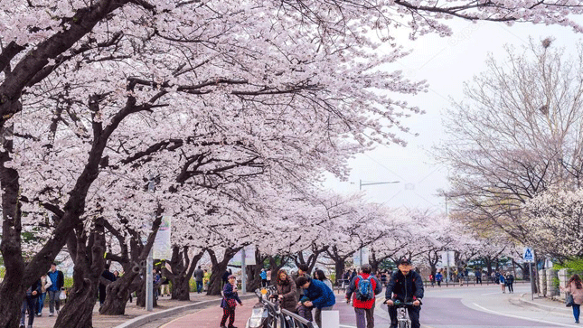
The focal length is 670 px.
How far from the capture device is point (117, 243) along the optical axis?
1739 inches

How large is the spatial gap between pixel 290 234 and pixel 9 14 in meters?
33.5

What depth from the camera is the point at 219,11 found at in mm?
11481

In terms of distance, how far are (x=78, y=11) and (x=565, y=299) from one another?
26.4 m

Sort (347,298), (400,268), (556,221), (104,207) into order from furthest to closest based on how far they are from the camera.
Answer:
1. (556,221)
2. (104,207)
3. (347,298)
4. (400,268)

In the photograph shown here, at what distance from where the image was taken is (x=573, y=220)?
1183 inches

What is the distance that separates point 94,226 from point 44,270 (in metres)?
6.77

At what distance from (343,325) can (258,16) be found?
10599 millimetres

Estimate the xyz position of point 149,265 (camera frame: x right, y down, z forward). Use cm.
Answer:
(-545, 389, 2570)

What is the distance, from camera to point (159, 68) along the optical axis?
14.1 metres

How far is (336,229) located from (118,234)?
2680 cm

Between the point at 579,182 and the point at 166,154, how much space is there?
23.0 meters

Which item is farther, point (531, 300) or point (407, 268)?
point (531, 300)

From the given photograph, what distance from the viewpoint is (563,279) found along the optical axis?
29.6 meters

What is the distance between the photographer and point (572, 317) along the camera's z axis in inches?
850

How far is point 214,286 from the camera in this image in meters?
43.9

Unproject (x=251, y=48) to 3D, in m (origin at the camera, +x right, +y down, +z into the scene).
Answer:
(-0.68, -1.99, 11.46)

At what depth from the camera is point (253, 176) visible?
24.3 meters

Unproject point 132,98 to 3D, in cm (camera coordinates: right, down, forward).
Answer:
(-328, -136, 1379)

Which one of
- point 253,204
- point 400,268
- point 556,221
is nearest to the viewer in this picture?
point 400,268

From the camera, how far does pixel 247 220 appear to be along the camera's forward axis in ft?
83.3

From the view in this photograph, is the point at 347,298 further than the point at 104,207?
No

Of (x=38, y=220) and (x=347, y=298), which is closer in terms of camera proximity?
(x=347, y=298)
